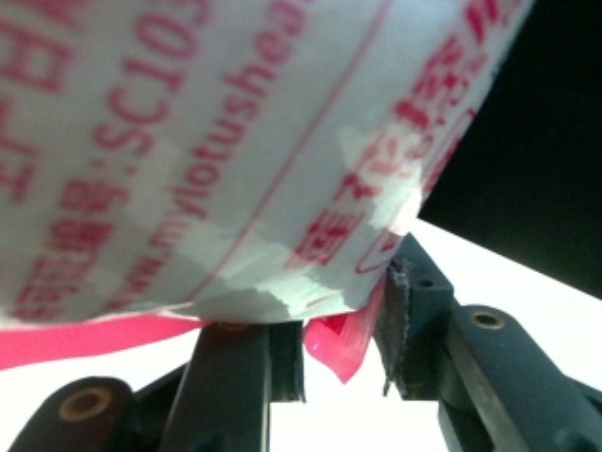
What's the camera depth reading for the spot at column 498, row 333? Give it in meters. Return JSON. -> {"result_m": 0.068}
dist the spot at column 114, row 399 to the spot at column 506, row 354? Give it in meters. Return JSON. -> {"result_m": 0.058}
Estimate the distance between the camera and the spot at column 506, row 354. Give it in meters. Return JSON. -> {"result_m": 0.063}
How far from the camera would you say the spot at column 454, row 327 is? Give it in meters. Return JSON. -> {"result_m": 0.071}
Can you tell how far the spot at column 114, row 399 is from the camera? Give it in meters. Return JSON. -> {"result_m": 0.057}
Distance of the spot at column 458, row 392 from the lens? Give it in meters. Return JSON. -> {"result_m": 0.072}
